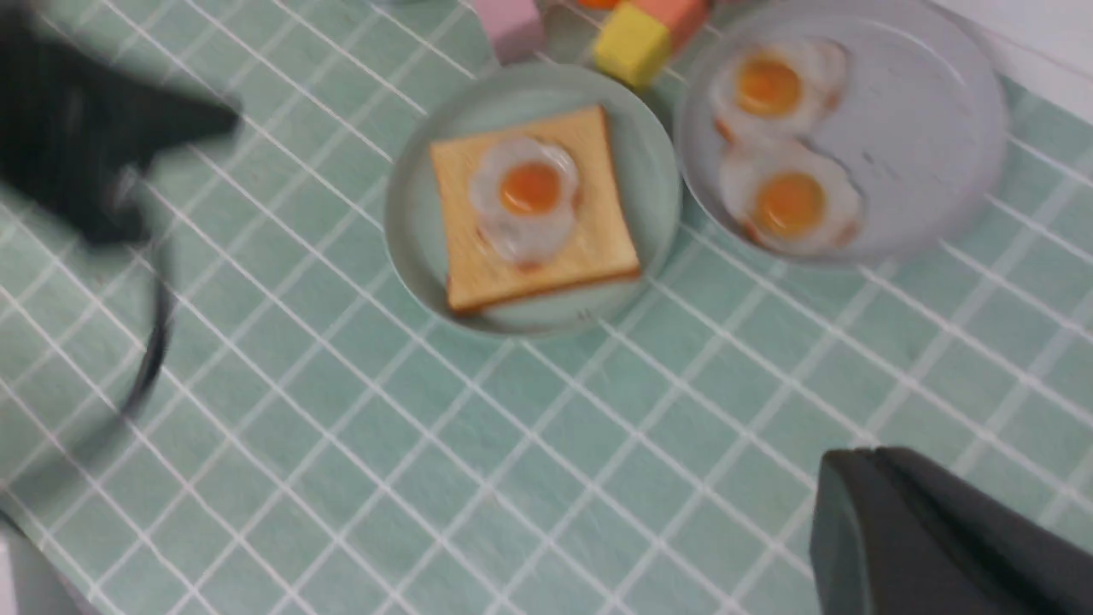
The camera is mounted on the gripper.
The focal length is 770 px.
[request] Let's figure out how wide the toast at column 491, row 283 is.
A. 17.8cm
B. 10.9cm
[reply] B.
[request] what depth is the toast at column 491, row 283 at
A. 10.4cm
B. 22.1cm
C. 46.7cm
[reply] C.
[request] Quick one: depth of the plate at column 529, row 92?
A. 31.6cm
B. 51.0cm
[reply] B.
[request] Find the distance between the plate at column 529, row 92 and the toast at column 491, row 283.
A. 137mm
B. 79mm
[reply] A.
